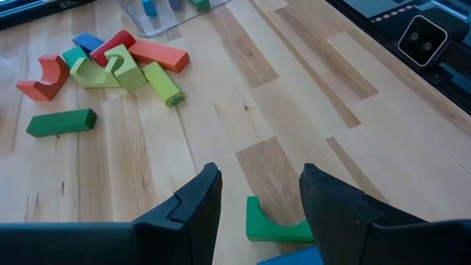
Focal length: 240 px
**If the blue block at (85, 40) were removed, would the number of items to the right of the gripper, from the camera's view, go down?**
no

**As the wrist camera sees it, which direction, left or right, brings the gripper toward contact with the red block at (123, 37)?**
left

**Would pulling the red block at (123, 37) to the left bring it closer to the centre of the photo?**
no

